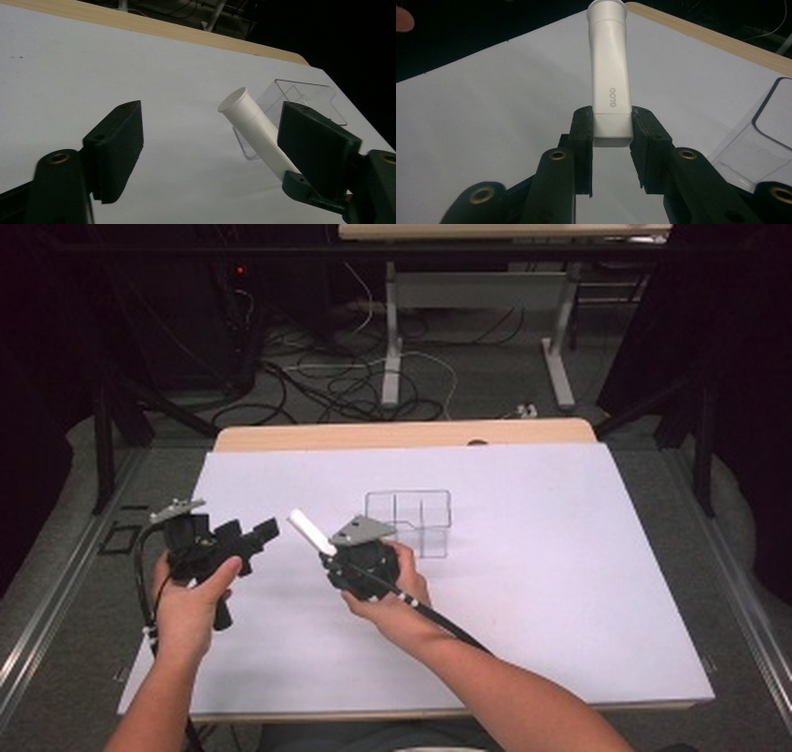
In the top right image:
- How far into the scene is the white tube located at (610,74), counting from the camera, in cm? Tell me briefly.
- 9.2 centimetres, roughly.
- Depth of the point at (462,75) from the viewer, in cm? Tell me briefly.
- Estimated at 28.3 centimetres.
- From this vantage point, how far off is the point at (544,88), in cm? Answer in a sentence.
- Its depth is about 26.8 centimetres.
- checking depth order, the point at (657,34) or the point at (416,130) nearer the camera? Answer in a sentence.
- That's the point at (416,130).
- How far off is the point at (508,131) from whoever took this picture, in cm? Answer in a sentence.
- I'd say 22.0 centimetres.
